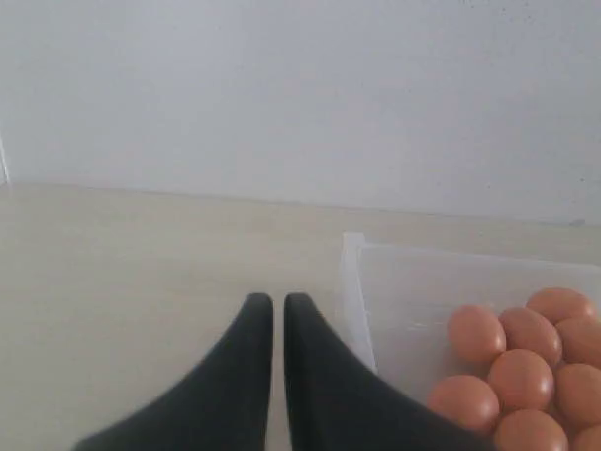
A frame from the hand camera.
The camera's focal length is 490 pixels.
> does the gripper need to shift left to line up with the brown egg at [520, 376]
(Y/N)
N.
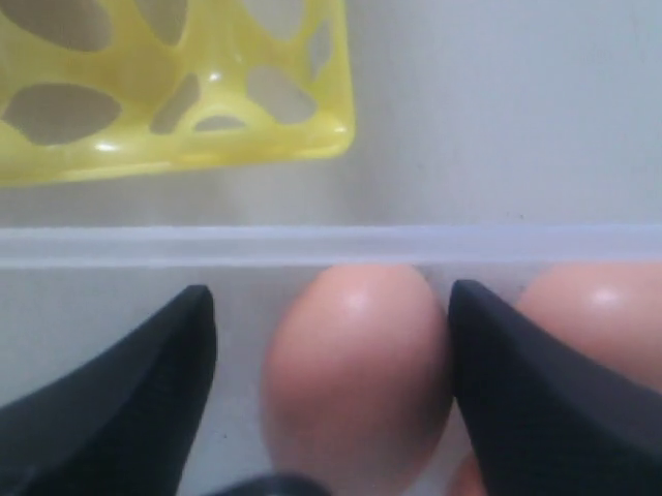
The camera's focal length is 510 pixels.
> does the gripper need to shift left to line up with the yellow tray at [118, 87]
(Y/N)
Y.
